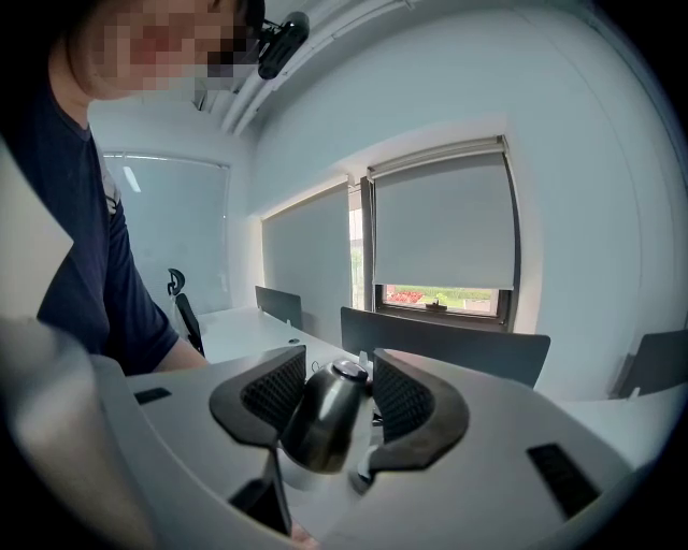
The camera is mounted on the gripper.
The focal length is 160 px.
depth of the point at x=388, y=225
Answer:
85.5 centimeters.
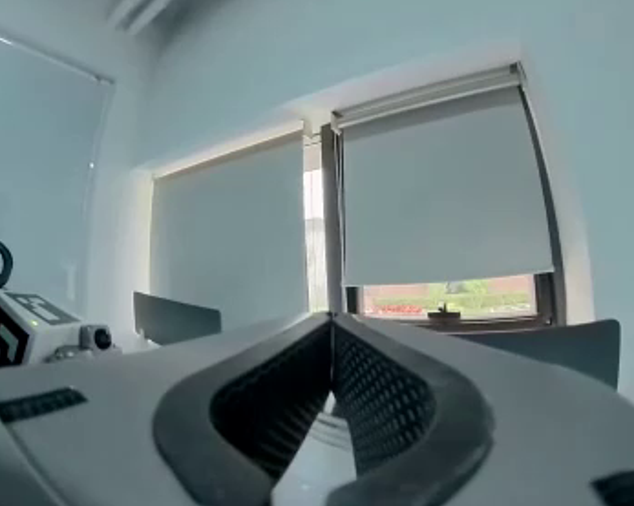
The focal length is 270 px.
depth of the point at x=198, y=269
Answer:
143.4 centimeters.
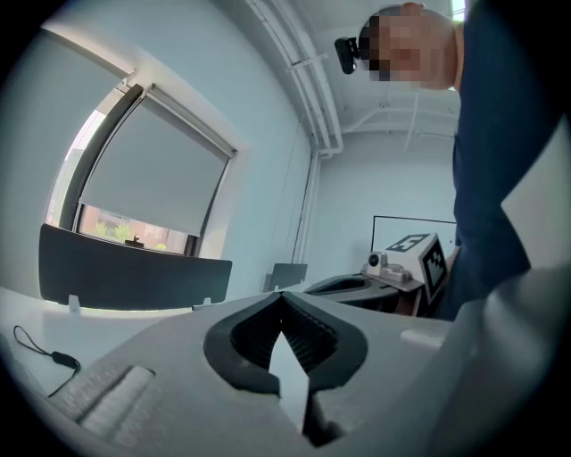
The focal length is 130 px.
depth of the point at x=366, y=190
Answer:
179.7 centimeters.
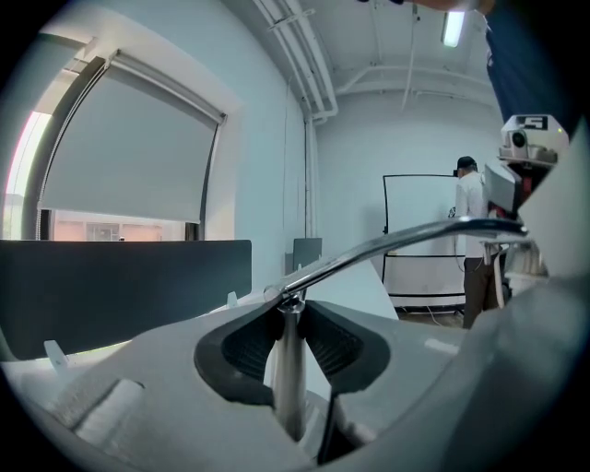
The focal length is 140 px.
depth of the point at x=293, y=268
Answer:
99.0 centimeters.
